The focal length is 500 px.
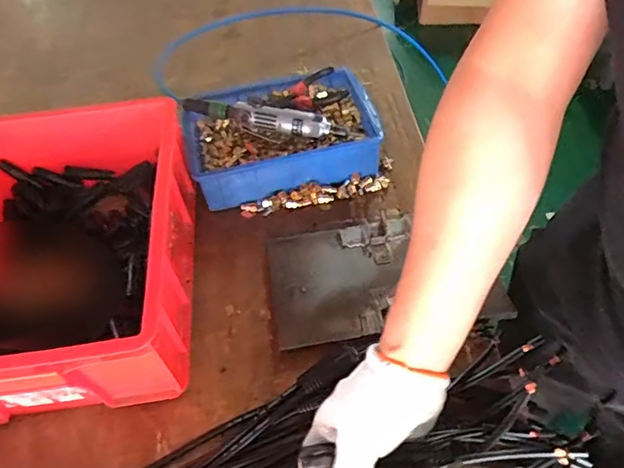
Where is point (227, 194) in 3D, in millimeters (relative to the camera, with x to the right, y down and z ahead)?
(-127, -60, 751)

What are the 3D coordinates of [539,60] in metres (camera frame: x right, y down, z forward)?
(0.157, -0.119, 0.339)

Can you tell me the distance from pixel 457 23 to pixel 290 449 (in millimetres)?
2435

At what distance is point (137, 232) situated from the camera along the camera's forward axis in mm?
712

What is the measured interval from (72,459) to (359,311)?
0.363m

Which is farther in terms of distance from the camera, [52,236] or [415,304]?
[52,236]

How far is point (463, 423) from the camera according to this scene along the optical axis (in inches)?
21.12

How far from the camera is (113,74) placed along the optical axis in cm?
101.0

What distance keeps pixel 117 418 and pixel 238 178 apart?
350mm

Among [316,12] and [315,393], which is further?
[316,12]

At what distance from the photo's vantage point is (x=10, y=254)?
649 mm

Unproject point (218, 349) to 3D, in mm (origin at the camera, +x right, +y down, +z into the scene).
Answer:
(-117, 145, 628)

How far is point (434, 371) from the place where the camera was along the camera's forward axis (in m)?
0.387

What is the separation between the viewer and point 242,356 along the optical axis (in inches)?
24.53

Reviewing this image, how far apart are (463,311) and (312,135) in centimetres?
44.5

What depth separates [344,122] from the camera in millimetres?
797

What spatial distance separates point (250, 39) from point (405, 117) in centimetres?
36.3

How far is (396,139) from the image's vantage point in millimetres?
855

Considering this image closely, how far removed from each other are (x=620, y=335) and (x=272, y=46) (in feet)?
2.741

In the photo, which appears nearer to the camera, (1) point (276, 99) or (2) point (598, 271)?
(2) point (598, 271)

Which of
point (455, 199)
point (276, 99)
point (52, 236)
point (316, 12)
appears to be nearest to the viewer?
point (455, 199)

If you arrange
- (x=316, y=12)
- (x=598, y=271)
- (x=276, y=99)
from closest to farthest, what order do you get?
(x=598, y=271) < (x=276, y=99) < (x=316, y=12)

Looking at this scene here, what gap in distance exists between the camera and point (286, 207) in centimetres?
76.2
